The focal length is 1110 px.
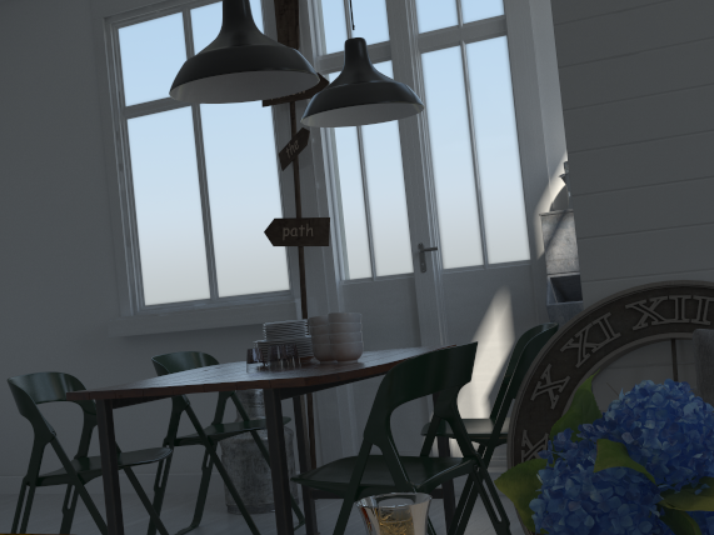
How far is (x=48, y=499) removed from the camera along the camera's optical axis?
25.1 ft

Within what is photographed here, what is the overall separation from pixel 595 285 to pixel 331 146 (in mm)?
3377

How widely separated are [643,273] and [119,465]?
2257 mm

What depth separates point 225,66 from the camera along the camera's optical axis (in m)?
4.46

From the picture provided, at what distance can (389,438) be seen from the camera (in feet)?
11.6

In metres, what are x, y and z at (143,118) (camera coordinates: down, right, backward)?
(-1.03, -1.48, -7.59)

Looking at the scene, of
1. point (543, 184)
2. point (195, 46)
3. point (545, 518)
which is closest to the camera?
point (545, 518)

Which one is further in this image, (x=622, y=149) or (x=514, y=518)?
(x=514, y=518)

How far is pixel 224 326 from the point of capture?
7.06 m

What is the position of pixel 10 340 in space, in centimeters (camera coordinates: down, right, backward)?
(54, -257, -808)

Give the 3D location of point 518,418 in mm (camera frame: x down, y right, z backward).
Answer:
(518, 552, -3848)

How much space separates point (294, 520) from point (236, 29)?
9.19 ft

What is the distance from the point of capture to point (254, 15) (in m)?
7.19

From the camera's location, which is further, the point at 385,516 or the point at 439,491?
the point at 439,491

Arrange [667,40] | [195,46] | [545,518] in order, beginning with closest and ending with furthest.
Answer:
[545,518]
[667,40]
[195,46]

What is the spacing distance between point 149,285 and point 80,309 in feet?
1.94

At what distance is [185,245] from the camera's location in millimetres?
7460

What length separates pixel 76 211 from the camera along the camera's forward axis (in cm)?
779

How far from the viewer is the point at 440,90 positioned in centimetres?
664

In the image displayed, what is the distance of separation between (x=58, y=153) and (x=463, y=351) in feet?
16.1

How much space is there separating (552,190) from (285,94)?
1928 millimetres

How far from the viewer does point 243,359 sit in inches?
284

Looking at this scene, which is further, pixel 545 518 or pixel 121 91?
pixel 121 91
